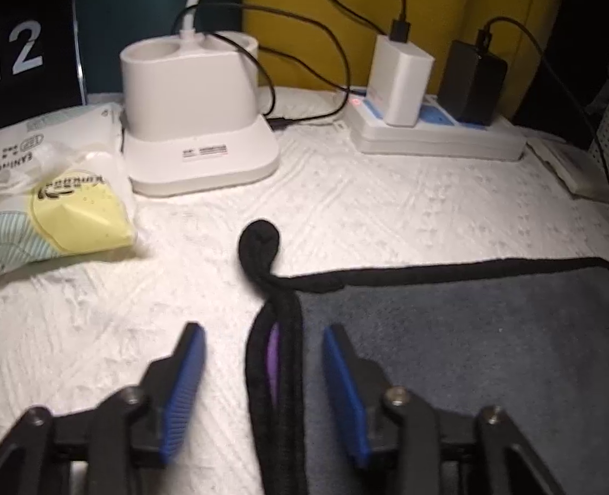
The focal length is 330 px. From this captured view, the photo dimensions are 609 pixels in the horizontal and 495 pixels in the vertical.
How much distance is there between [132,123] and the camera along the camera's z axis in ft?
0.626

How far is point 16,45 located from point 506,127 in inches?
16.97

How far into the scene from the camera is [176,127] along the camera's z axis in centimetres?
19.5

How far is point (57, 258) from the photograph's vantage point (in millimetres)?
137

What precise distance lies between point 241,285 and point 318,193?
81 mm

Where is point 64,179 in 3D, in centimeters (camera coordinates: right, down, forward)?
(-11.4, -3.4, 12.7)

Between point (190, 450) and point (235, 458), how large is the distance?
0.017m

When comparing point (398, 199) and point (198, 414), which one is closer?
point (198, 414)

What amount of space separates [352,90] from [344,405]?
0.248 metres

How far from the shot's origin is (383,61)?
21.1cm

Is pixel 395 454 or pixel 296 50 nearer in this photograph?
pixel 395 454

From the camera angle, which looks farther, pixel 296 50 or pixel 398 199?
pixel 296 50

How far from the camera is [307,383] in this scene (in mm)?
113

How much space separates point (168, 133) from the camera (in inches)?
7.73

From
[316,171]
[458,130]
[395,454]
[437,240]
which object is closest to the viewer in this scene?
[395,454]

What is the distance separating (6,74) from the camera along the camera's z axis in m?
0.139

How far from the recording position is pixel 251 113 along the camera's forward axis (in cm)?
21.9

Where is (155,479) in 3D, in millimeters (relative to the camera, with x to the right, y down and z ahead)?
(-50, 83, 88)

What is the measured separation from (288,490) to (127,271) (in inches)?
4.70

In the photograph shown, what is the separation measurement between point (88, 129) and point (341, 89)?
0.198 meters

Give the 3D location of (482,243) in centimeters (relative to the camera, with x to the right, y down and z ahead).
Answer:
(11.6, -0.3, 19.4)

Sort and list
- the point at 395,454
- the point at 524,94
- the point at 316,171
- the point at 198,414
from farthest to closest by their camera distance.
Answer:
the point at 524,94 → the point at 316,171 → the point at 198,414 → the point at 395,454

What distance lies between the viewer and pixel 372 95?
23.9 centimetres
